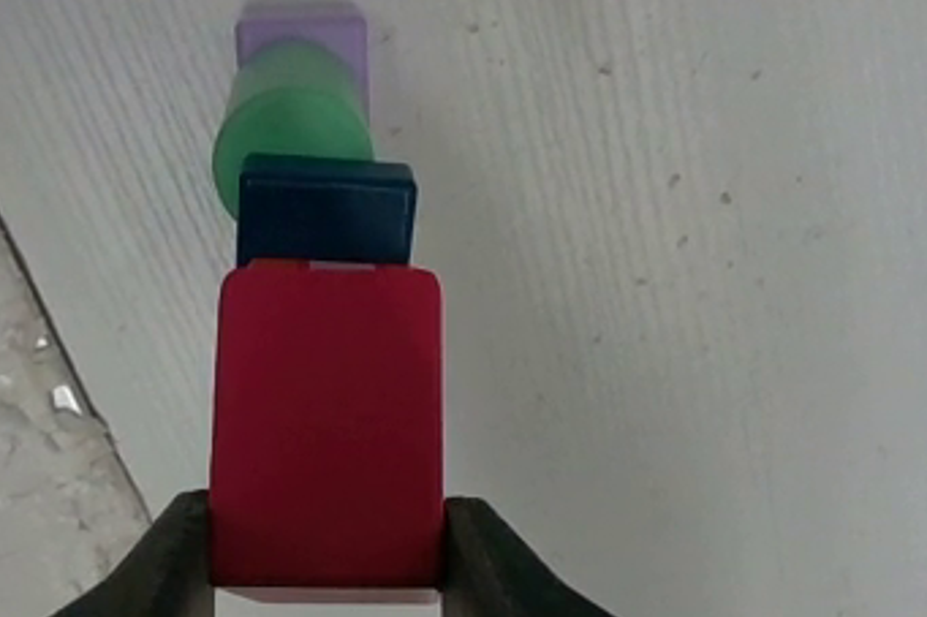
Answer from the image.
Q1. Which object has the greater depth, the green cylinder at column 292, row 93 or the pale purple block at column 330, row 25?
[A] the green cylinder
[B] the pale purple block
A1. B

Q2. Need depth of the red wood block at column 330, row 351 from the camera.
[A] 14.0 centimetres
[B] 7.1 centimetres
A2. A

Q3. Tell me if the red wood block at column 330, row 351 would slide into a 1.3 centimetres opening without touching the sides.
[A] Yes
[B] No
A3. B

Q4. need distance the green cylinder at column 292, row 93 to the pale purple block at column 330, row 25
[A] 3.1 centimetres
[B] 1.5 centimetres
[C] 6.4 centimetres
A4. C

Q5. how long the red wood block at column 330, row 351 is?
[A] 2.2 centimetres
[B] 4.2 centimetres
A5. B

